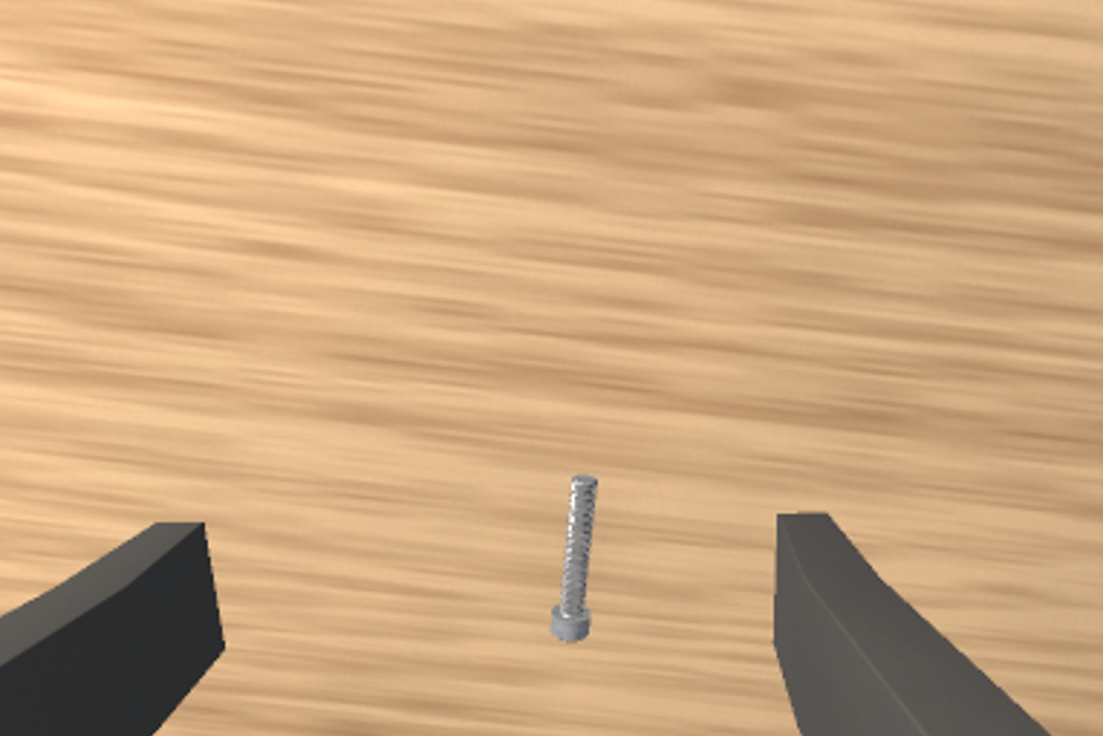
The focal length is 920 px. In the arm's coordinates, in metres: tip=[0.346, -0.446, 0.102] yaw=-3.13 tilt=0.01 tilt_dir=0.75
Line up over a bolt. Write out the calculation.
Bolt: pixel (576, 564)
Where the gripper would land: (532, 469)
Offset right in the picture ≈ 0.008 m
Offset up in the picture ≈ -0.017 m
Picture right, in the arm's axes = (cos(yaw), sin(yaw)) = (cos(-3.13), sin(-3.13)) = (-1.000, -0.012)
Picture up, in the arm's axes = (-sin(yaw), cos(yaw)) = (0.012, -1.000)
Move = offset right * picture right + offset up * picture up = 0.008 * (-1.000, -0.012) + (-0.017) * (0.012, -1.000) = (-0.008, 0.017) m
Goal = tip + move = (0.346, -0.446) + (-0.008, 0.017) = (0.338, -0.429) m
Distance to move = sqrt((-0.008)^2 + 0.017^2) = 0.019 m
Lined up before the move (within 0.02 m)? 0.019 < 0.02, so yes
